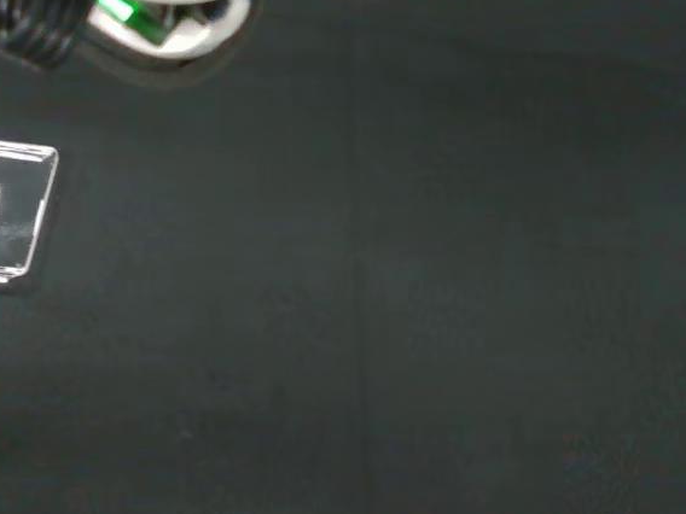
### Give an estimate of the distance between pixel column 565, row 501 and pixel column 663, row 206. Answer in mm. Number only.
255

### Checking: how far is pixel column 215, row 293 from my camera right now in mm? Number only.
443

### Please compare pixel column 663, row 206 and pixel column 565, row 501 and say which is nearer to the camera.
pixel column 565, row 501

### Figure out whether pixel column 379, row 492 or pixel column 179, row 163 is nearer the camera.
pixel column 379, row 492

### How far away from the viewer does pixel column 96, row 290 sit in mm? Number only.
430

